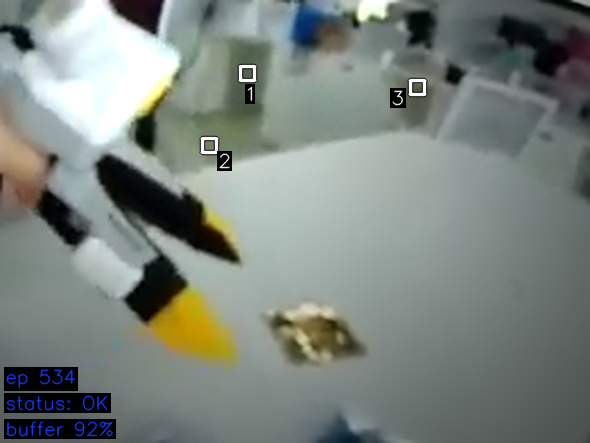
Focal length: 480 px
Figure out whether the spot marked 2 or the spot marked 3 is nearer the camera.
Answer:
the spot marked 3
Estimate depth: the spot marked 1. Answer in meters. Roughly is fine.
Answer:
3.5 m
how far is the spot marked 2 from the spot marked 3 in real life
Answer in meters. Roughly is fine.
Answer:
1.4 m
